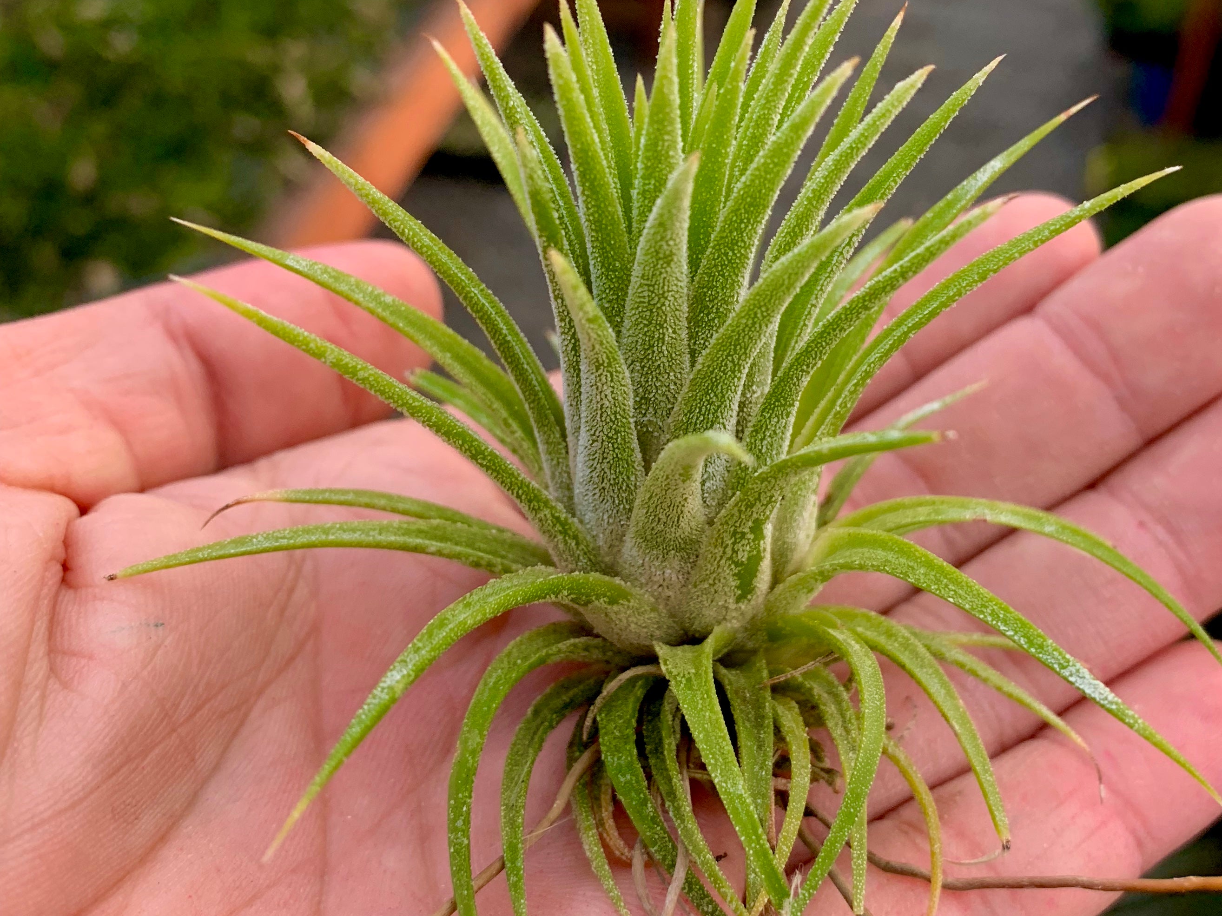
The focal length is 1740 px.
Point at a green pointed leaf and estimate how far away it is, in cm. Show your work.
Location: (370, 537)
Endpoints: (113, 576), (538, 546)
Size in the image = √((538 − 113)² + (576 − 546)²) = 426 px
Physical size ≈ 4.4 cm
Distance from the camera = focal length × physical size / size in the image = 1740 × 4.4 / 426 = 18.0 cm
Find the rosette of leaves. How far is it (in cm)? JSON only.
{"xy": [695, 462], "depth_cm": 16.8}
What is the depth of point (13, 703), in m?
0.177
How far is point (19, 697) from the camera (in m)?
0.178
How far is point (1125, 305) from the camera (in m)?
0.234
